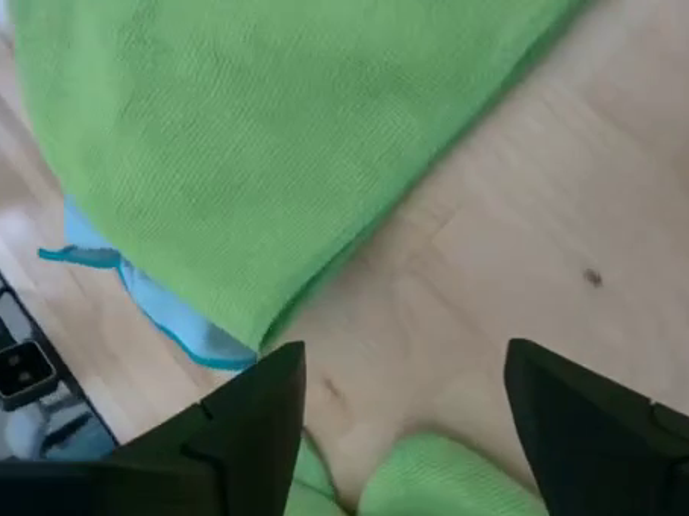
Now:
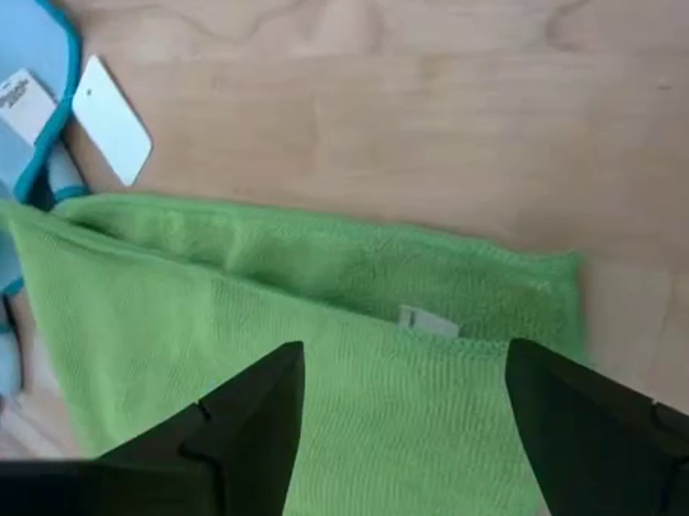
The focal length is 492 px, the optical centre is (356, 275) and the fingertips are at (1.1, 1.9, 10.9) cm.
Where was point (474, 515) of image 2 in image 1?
[388, 122]
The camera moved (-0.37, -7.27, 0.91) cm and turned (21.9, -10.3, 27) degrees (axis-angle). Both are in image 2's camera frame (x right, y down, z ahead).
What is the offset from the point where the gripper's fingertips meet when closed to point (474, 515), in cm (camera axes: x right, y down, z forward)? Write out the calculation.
In image 1: (388, 122)
Lens distortion: small
With the camera's turn undone = (388, 122) rotated by (-21.9, 10.3, -27) degrees = (444, 289)
Disparity in y = 289 - 515 = -226 px
Pixels from centre = 289 - 275 = 14 px
Depth = (focal length · move down - pixels from centre · move ahead) / disparity = (492 · (-7.27) - 14 · 0.91) / (-226) = (-3576.84 - 12.74) / (-226) = -3589.58 / (-226) = 15.9 cm
Right of the camera = (x - centre x) · depth / focal length = (474 - 356) · 15.9 / 492 = 3.8 cm
Down from the camera = (y - centre y) · depth / focal length = (515 - 275) · 15.9 / 492 = 7.8 cm
From the fingertips = (right, down, depth) - fingertips = (3.8, 7.8, 15.9) - (1.1, 1.9, 10.9) = (2.7, 5.9, 5.0) cm
Between the fingers? no
